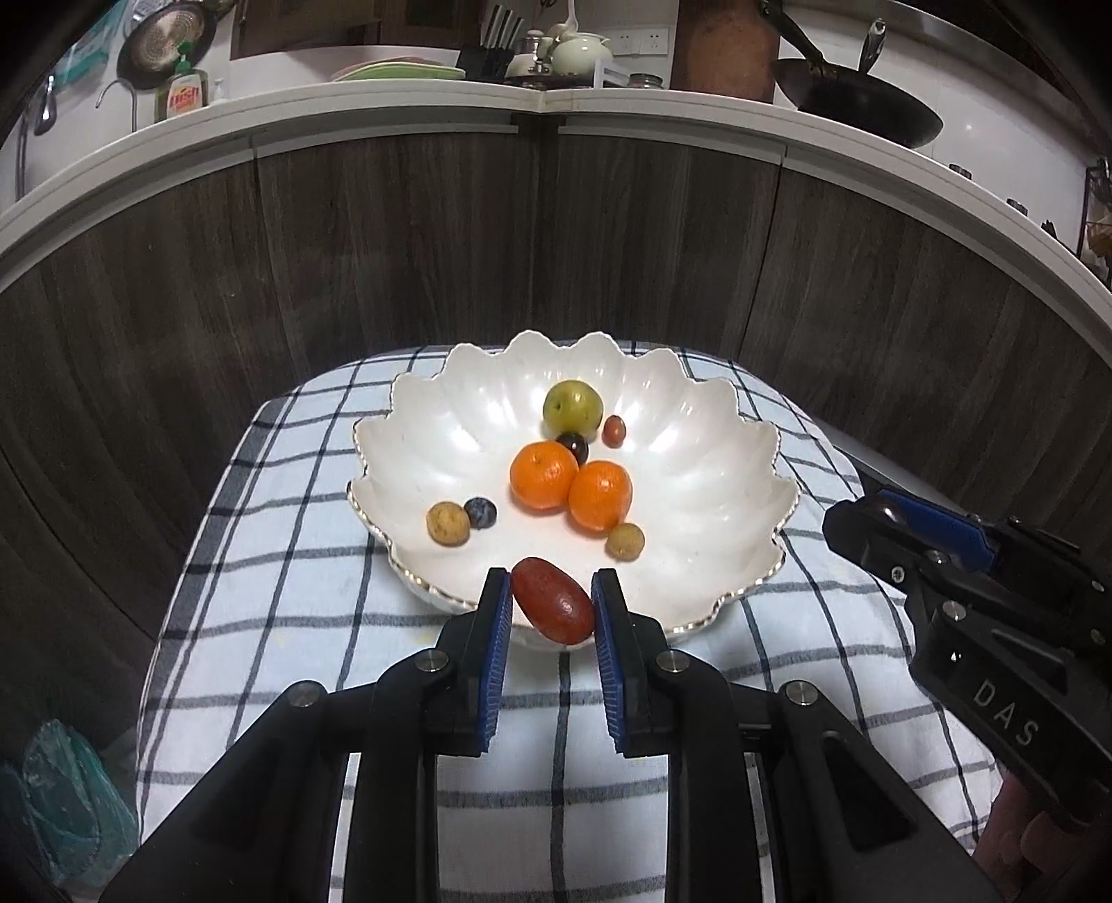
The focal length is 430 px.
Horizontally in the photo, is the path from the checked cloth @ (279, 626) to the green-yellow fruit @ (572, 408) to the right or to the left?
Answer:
right
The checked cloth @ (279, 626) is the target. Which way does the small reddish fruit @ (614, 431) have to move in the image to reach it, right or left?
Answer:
left
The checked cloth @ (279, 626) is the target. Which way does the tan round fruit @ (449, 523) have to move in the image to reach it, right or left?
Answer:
left
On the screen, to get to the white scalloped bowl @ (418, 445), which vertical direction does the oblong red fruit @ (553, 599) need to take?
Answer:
up
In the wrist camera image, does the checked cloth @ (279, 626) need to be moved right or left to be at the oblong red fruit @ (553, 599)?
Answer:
right
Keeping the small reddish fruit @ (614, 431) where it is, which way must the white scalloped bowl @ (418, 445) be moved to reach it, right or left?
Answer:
right
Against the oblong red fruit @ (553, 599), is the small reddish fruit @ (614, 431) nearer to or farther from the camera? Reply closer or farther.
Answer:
farther
